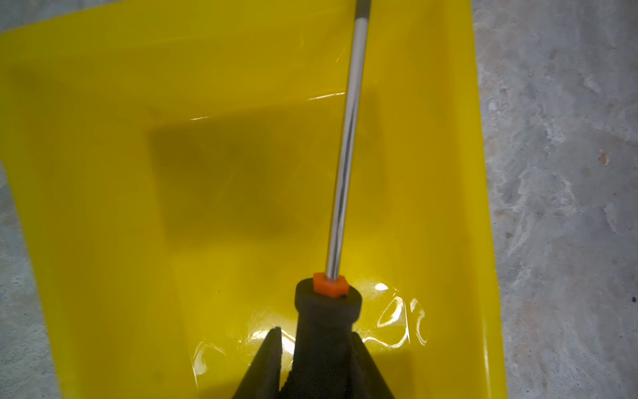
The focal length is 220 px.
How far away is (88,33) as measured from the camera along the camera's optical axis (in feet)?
0.266

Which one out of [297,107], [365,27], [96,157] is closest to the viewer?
[365,27]

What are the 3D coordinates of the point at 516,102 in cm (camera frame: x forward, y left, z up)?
(15.6, -14.2, 6.7)

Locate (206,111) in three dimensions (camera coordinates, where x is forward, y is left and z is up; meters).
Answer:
(0.139, 0.067, 0.054)

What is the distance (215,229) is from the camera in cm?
14.9

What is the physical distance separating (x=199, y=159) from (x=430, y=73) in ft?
0.448

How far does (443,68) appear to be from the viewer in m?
0.088

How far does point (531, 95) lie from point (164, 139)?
251 millimetres

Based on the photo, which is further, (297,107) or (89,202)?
(297,107)

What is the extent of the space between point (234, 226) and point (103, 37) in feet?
0.334

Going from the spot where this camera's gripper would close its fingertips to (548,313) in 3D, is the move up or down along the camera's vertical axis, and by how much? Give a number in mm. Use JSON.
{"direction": "down", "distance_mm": 25}

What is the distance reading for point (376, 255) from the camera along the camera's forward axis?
0.513 feet

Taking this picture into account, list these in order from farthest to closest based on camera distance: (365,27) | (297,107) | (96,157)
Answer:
1. (297,107)
2. (96,157)
3. (365,27)

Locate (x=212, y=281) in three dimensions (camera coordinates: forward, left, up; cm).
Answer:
(15.1, 6.8, -4.9)

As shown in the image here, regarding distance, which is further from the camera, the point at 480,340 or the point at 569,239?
the point at 569,239

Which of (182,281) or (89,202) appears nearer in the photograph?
(89,202)

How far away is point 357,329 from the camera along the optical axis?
0.522ft

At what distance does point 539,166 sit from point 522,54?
74 mm

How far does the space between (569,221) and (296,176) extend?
201 mm

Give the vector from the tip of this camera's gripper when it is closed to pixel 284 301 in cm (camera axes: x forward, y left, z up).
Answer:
(6.1, 1.9, -1.2)

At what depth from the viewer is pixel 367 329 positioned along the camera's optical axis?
16.0 centimetres

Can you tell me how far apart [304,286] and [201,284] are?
0.330 feet

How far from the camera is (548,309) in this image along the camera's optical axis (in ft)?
0.547

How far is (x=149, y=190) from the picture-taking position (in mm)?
140

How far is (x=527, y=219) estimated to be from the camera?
16.2 cm

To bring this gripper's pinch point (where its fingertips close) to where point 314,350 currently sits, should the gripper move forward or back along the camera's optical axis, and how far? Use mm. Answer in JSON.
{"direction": "back", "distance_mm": 21}

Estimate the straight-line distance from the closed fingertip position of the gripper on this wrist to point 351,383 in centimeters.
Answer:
3.0
